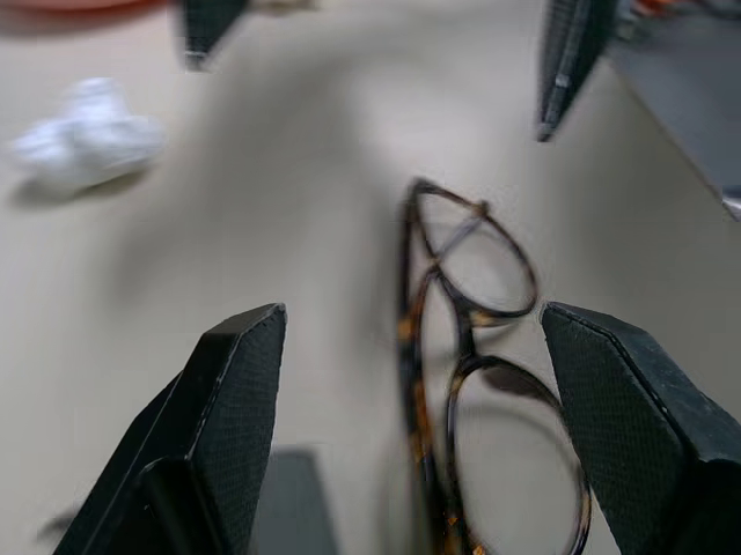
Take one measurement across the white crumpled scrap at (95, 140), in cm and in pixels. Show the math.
Actual size ≈ 5.2 cm
Endpoints: (43, 187), (129, 110)
Apparent size = √((129 - 43)² + (187 - 110)²) = 115 px
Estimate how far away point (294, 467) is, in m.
0.124
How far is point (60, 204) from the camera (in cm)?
18.3
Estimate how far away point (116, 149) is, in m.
0.189
